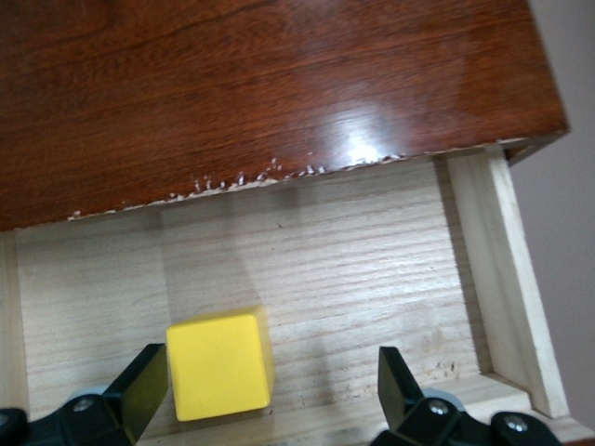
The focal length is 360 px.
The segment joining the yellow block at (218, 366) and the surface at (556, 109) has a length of 20.8 cm.
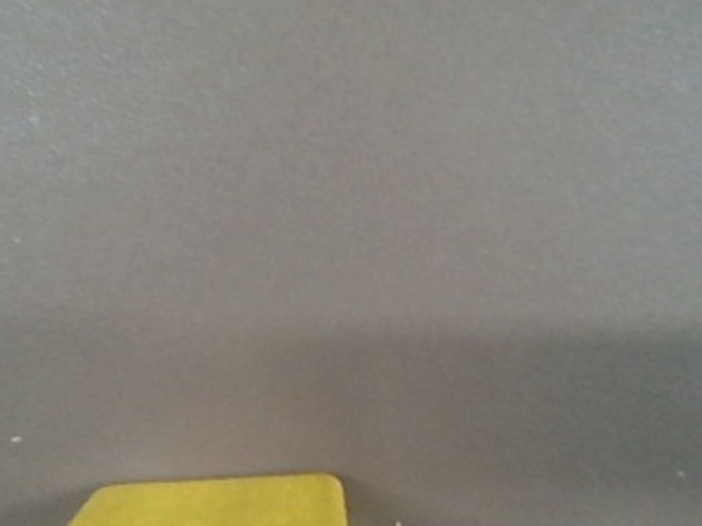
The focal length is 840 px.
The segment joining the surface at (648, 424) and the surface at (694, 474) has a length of 1.4 cm.
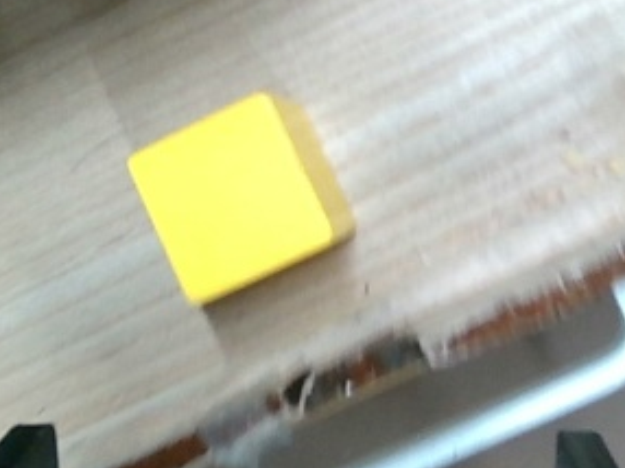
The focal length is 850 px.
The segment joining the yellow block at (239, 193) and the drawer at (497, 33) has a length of 10.5 cm.
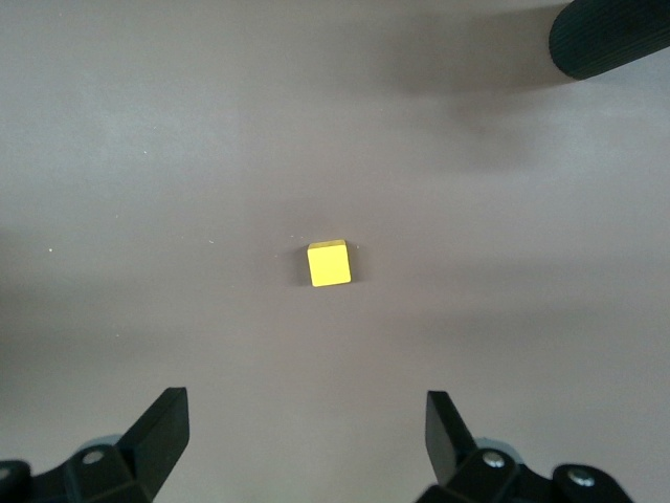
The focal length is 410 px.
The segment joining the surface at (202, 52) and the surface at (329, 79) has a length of 16.4 cm.
